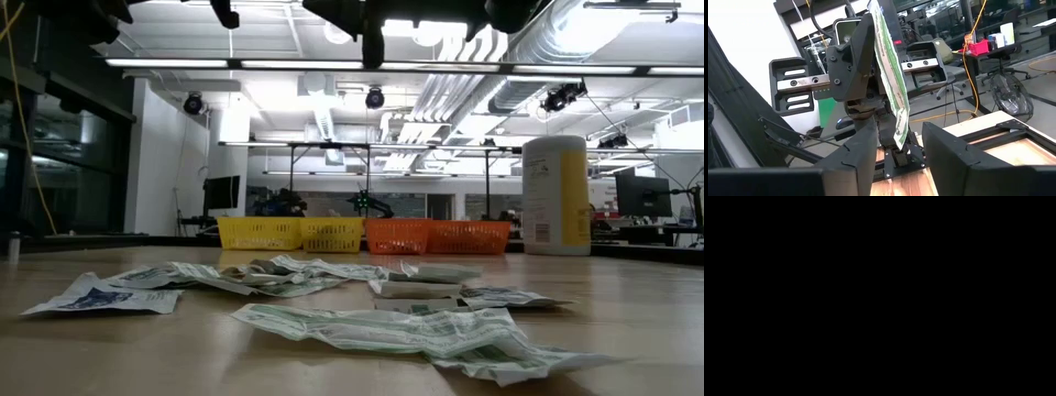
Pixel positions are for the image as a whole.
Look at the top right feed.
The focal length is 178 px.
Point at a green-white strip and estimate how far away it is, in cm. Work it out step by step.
Pixel: (890, 82)
Endpoints: (880, 76), (901, 71)
Apparent size = √((901 − 880)² + (76 − 71)²) = 22 px
Real size ≈ 1.4 cm
Distance = focal length × real size ÷ apparent size = 178 × 1.4 ÷ 22 = 11.3 cm
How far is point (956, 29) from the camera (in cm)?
339.5
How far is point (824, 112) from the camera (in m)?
3.257
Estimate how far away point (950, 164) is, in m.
0.070
